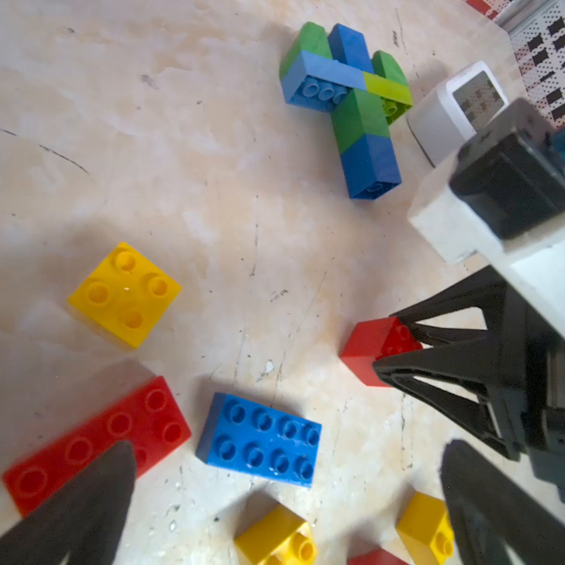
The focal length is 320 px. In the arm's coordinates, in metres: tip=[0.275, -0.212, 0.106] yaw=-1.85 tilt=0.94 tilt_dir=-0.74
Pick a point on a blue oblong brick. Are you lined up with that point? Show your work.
Blue oblong brick: at (260, 438)
Spot straight below the gripper: (204, 434)
Offset right in the picture: about 0.029 m
Offset up in the picture: about -0.002 m
Picture right, in the arm's axes = (cos(yaw), sin(yaw)) = (cos(-1.85), sin(-1.85)) = (-0.276, -0.961)
Picture up, in the arm's axes = (-sin(yaw), cos(yaw)) = (0.961, -0.276)
Move = offset right * picture right + offset up * picture up = 0.029 * (-0.276, -0.961) + (-0.002) * (0.961, -0.276) = (-0.010, -0.027) m
New position = tip + move = (0.275, -0.212) + (-0.010, -0.027) = (0.265, -0.239) m
Length of the move = sqrt((-0.010)^2 + (-0.027)^2) = 0.029 m
Lined up (within 0.02 m)? 0.029 >= 0.02, so no
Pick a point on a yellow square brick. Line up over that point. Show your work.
Yellow square brick: at (125, 293)
Spot straight below the gripper: (204, 434)
Offset right in the picture: about -0.047 m
Offset up in the picture: about 0.055 m
Picture right, in the arm's axes = (cos(yaw), sin(yaw)) = (cos(-1.85), sin(-1.85)) = (-0.276, -0.961)
Picture up, in the arm's axes = (-sin(yaw), cos(yaw)) = (0.961, -0.276)
Move = offset right * picture right + offset up * picture up = -0.047 * (-0.276, -0.961) + 0.055 * (0.961, -0.276) = (0.066, 0.030) m
New position = tip + move = (0.275, -0.212) + (0.066, 0.030) = (0.341, -0.182) m
Length of the move = sqrt(0.066^2 + 0.030^2) = 0.072 m
Lined up before the move (within 0.02 m)? 0.072 >= 0.02, so no
